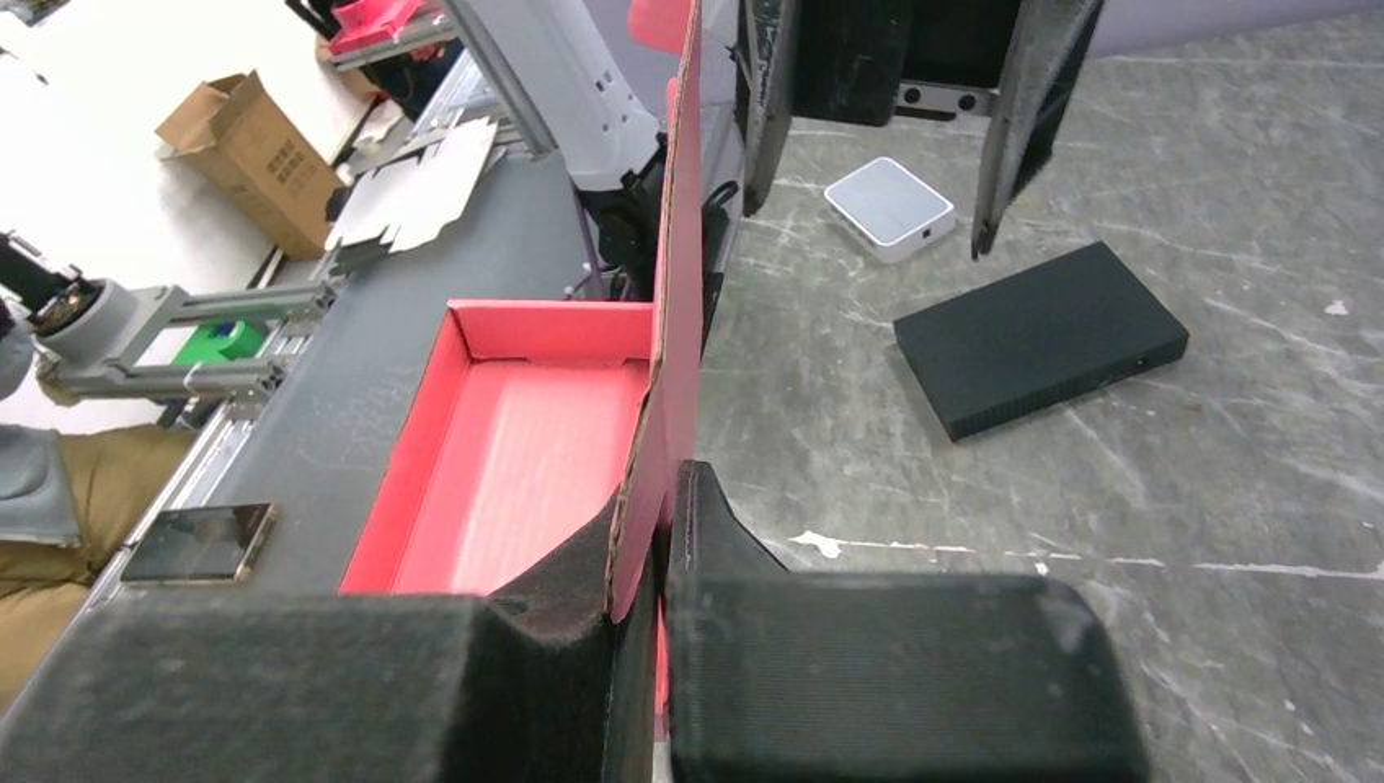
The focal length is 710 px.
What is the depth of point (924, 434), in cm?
49.0
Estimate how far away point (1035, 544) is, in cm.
42.2
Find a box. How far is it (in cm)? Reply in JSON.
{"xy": [227, 131], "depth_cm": 231.0}
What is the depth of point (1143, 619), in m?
0.380
